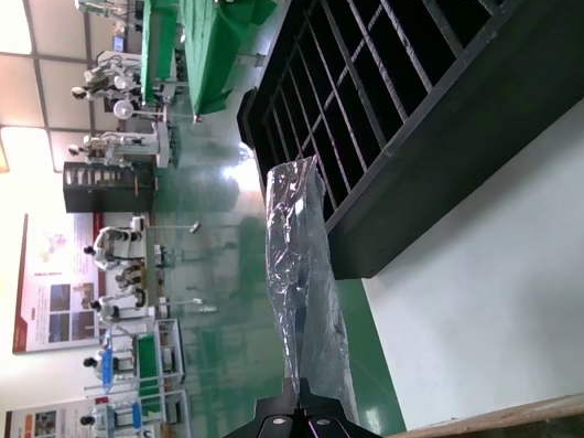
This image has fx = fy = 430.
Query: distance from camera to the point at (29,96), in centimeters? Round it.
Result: Approximately 704 cm.
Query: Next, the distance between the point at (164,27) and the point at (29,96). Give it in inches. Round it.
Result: Approximately 163 in.
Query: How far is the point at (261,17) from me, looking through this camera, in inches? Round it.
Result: Approximately 66 in.
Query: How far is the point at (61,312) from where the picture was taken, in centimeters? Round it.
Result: Approximately 730 cm.
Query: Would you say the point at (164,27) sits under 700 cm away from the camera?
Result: Yes.
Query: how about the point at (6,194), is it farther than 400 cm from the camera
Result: Yes.
